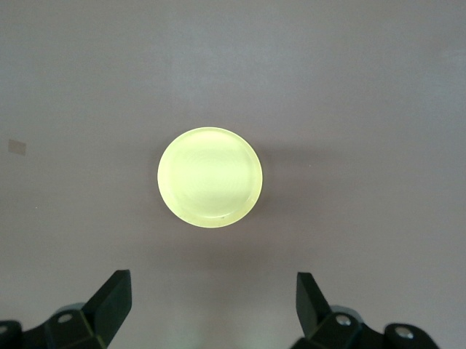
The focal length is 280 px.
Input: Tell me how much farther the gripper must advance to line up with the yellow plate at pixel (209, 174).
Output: 356 millimetres.
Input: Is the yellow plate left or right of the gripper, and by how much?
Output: 32 millimetres to the left.
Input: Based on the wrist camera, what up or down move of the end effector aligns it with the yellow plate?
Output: 20 millimetres up.
